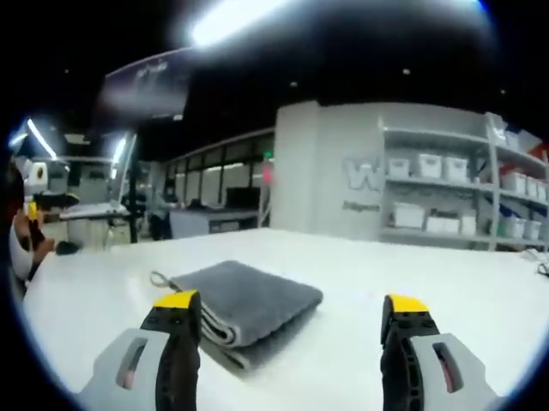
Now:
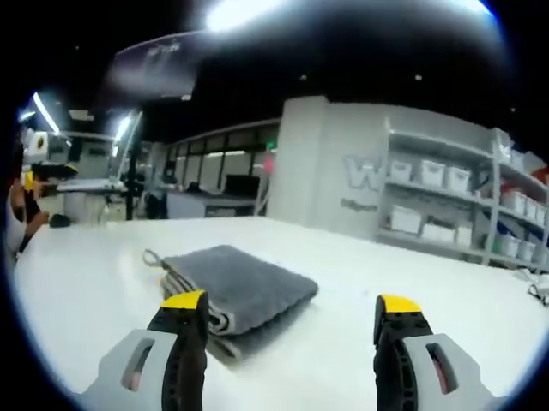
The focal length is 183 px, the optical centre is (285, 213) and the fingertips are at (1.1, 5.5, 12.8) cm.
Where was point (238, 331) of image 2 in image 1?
[245, 343]
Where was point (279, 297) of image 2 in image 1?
[282, 308]
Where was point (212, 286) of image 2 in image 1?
[216, 301]
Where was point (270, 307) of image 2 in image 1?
[275, 318]
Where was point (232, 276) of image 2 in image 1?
[237, 290]
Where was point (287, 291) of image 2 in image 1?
[291, 301]
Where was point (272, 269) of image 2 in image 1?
[277, 281]
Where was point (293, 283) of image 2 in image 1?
[298, 293]
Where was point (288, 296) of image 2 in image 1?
[291, 306]
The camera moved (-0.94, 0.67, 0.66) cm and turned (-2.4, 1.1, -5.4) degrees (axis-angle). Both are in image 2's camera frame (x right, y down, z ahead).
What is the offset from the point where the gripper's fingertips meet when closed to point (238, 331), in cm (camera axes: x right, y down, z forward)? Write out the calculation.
In image 1: (245, 343)
Lens distortion: too large to triangulate
Depth ≈ 12.6 cm
Right of the camera ≈ -3.9 cm
Down from the camera ≈ 9.8 cm
Offset = (right, down, depth) - fingertips = (-3.9, 9.8, 12.6) - (1.1, 5.5, 12.8) = (-5.0, 4.3, -0.2) cm
Between the fingers? no
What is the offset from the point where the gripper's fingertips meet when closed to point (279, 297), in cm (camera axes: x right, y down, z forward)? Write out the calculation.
In image 1: (282, 308)
Lens distortion: small
Corrected for the turn = (282, 308) rotated by (2.4, -1.1, 5.4) degrees = (270, 298)
Shift in x = 270 - 279 = -9 px, too small to triangulate
Depth ≈ 18.8 cm
Right of the camera ≈ -0.7 cm
Down from the camera ≈ 9.4 cm
Offset = (right, down, depth) - fingertips = (-0.7, 9.4, 18.8) - (1.1, 5.5, 12.8) = (-1.8, 3.9, 6.0) cm
Between the fingers? no
